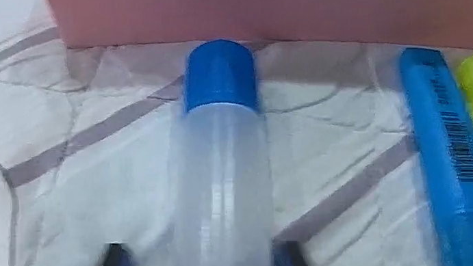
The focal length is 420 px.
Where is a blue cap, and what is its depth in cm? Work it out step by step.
Pixel: (218, 68)
Opposite edges: (185, 75), (256, 75)
Size in the image = 256 - 185 = 71 px
Physical size ≈ 2.2 cm
Distance = focal length * physical size / size in the image = 420 * 2.2 / 71 = 13.0 cm
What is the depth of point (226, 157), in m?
0.12
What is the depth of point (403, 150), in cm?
13.6
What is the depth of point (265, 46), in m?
0.16
